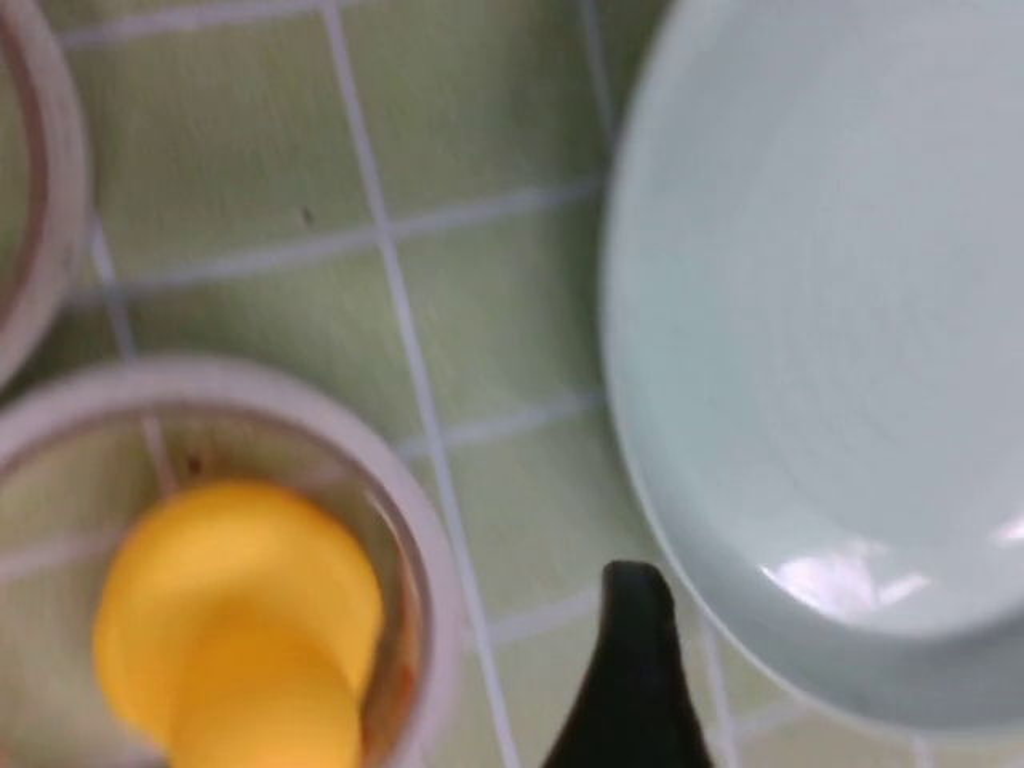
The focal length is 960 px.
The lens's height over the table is 18 centimeters.
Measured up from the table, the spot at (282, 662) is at 4 centimeters.
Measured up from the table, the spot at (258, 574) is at 3 centimeters.
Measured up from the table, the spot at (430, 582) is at 2 centimeters.
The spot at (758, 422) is 0 centimeters above the table.
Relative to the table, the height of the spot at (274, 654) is 4 centimeters.
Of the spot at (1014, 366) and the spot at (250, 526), the spot at (1014, 366) is lower.
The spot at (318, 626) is 3 centimeters above the table.
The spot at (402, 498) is 2 centimeters above the table.
